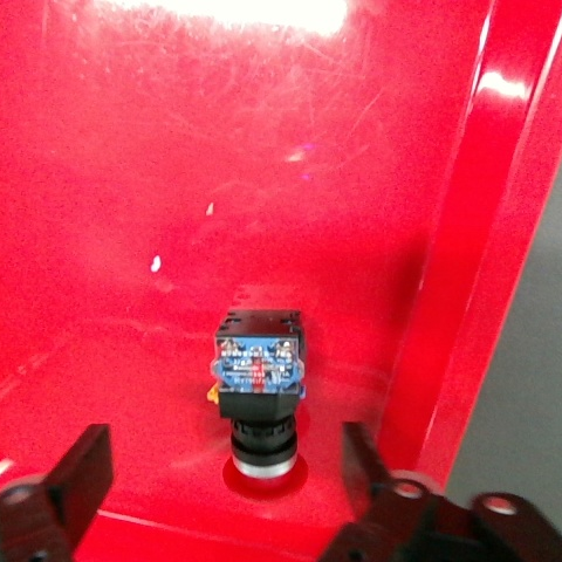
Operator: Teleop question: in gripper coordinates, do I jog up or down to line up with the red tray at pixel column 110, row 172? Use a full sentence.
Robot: To aim directly at the red tray at pixel column 110, row 172, the end effector must shift, in its own frame, up.
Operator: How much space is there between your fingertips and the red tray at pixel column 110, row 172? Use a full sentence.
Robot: The red tray lies roughly 4.8 in from the fingertips.
